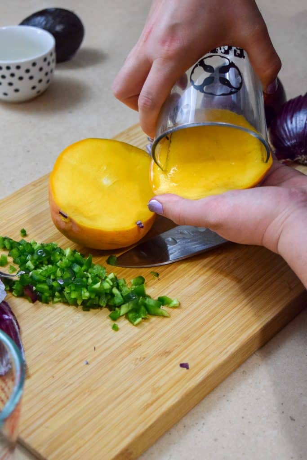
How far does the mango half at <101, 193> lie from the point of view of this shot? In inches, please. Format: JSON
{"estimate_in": 26.9}
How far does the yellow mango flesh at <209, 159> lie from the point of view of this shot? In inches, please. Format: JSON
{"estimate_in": 26.0}
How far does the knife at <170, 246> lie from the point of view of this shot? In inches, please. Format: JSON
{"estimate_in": 26.8}
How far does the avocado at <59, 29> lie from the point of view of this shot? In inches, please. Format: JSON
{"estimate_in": 36.6}
